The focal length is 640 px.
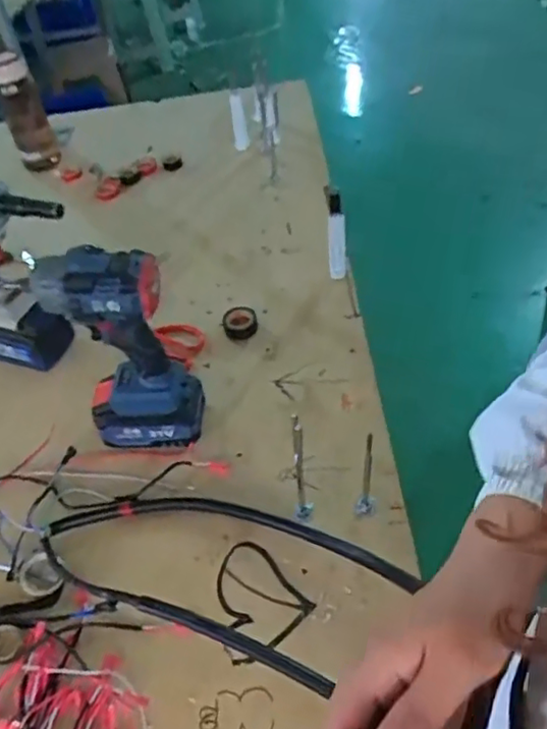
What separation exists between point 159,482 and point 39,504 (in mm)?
135

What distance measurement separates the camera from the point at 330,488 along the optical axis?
696 millimetres

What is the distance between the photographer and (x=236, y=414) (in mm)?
783

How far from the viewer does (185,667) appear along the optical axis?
569 mm

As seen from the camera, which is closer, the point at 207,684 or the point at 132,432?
the point at 207,684

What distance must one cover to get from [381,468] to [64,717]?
39.6cm

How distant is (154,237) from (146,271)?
0.528 metres

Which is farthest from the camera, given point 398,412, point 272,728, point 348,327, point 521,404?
point 398,412

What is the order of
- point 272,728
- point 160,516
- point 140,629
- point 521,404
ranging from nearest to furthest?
point 521,404 → point 272,728 → point 140,629 → point 160,516

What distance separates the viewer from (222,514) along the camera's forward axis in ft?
2.215

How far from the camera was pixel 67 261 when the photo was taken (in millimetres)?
598

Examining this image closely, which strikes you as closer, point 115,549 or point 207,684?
point 207,684

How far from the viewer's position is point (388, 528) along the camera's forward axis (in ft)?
2.161

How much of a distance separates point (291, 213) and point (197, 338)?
31.0cm

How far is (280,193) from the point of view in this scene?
109.1 centimetres

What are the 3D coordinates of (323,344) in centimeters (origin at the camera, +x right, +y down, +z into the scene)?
(6.5, -2.5, 83.6)

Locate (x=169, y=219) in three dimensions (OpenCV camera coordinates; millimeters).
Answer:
(-174, -241, 1067)

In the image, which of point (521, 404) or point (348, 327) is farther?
point (348, 327)

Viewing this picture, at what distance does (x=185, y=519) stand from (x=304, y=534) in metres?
0.131

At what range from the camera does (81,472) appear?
728 millimetres

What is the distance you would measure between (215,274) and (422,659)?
2.475 ft

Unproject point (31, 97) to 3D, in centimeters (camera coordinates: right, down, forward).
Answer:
(-44.1, -48.5, 116.6)

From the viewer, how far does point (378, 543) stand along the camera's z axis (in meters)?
0.659
